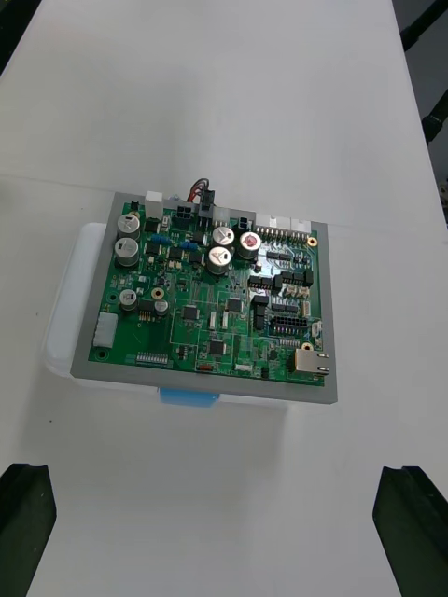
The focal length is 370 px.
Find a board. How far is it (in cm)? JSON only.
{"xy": [203, 320], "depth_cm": 27.9}
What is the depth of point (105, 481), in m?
0.352
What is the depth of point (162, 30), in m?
0.668
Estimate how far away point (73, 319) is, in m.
0.297
